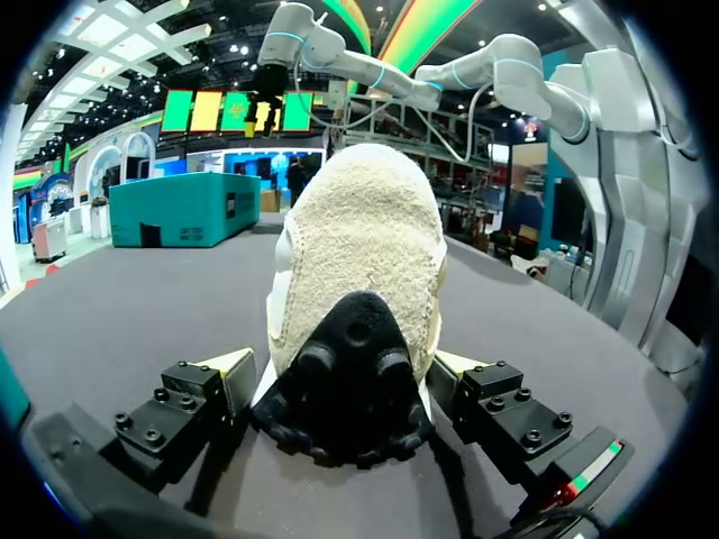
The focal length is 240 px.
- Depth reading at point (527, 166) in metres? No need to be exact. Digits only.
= 3.0
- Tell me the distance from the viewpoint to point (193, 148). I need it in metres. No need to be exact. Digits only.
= 4.3
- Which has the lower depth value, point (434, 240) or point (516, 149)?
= point (434, 240)
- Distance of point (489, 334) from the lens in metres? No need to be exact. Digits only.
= 0.2
